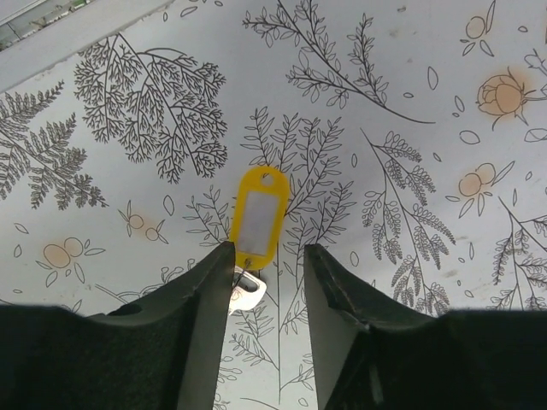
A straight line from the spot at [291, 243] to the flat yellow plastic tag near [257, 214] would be 0.8 in long.
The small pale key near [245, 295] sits 6.3 in from the camera.
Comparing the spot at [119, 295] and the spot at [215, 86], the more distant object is the spot at [119, 295].
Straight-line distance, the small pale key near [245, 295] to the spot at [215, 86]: 3.8 in.
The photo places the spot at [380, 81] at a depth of 5.3 in.
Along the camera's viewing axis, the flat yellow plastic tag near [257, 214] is 5.9 in out.
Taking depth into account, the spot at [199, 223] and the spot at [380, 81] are 3.9 in apart.
